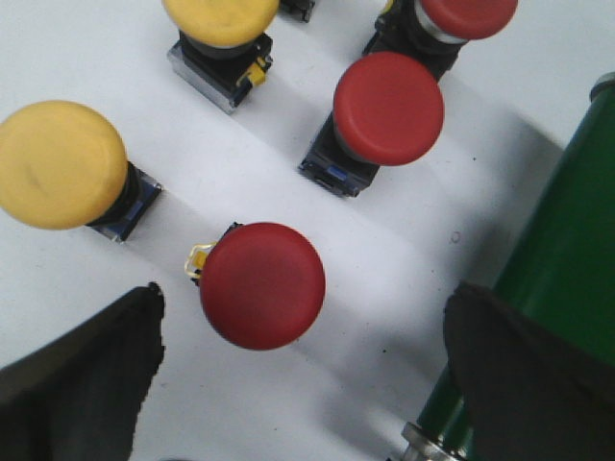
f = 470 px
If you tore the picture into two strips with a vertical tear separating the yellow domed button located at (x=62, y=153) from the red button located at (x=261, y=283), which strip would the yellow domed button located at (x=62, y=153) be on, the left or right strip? left
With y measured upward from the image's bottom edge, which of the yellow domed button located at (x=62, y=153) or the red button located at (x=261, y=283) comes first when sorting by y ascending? the red button
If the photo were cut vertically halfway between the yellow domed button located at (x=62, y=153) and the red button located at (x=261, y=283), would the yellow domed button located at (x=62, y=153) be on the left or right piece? left
